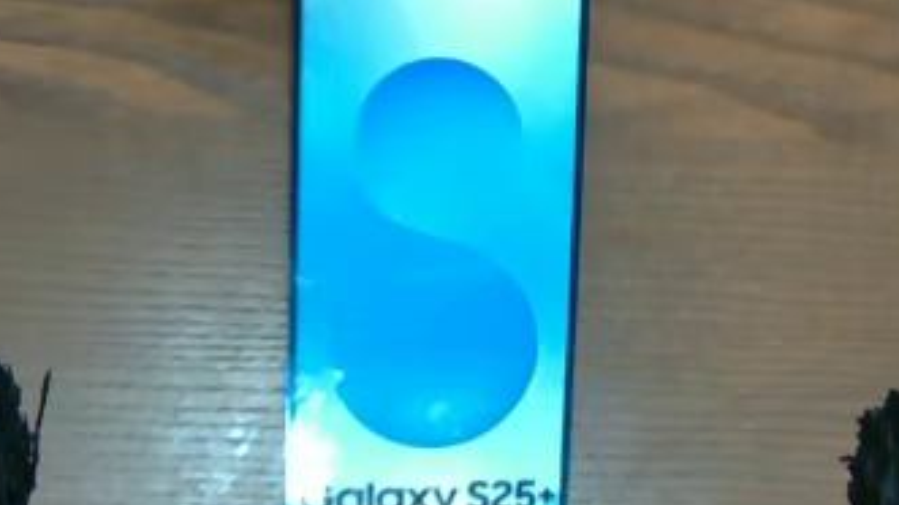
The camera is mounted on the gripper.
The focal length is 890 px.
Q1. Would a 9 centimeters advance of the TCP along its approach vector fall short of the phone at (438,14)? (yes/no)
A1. yes

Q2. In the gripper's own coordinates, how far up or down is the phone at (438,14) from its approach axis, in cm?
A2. 0.2 centimeters up

